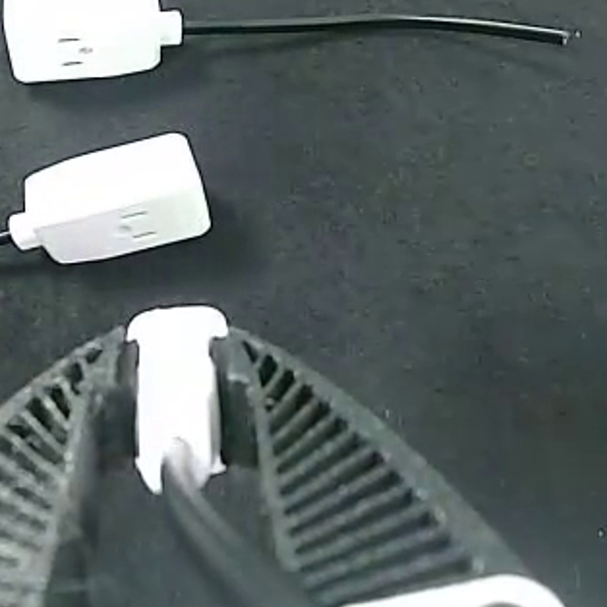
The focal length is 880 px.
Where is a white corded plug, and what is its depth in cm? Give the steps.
Location: (174, 408)
Edge pixels: (135, 402), (218, 396)
Apparent size = √((218 − 135)² + (402 − 396)²) = 83 px
True size ≈ 1.2 cm
Depth = focal length × true size / apparent size = 880 × 1.2 / 83 = 12.7 cm
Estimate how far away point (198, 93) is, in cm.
28.0
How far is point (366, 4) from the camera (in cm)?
29.1
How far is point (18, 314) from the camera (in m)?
0.25
